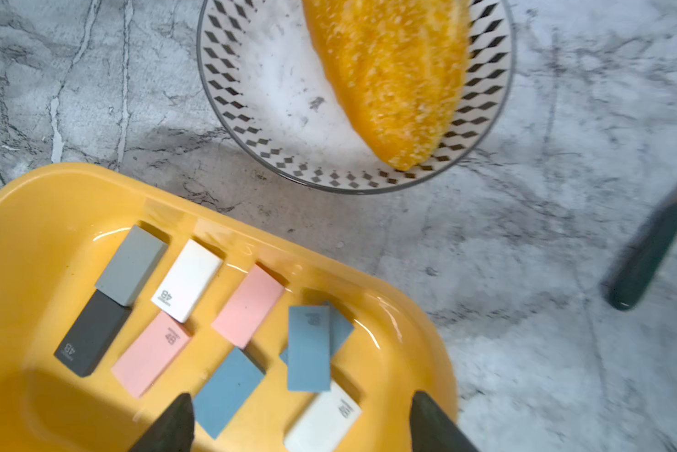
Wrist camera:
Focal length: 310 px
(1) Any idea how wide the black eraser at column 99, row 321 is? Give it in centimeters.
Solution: About 2.7cm
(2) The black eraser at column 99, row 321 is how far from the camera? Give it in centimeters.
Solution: About 19.8cm
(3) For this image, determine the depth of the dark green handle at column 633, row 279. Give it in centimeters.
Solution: About 19.9cm
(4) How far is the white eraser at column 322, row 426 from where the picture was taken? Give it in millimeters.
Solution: About 179mm
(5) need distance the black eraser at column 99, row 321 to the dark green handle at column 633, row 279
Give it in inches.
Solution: About 13.6in
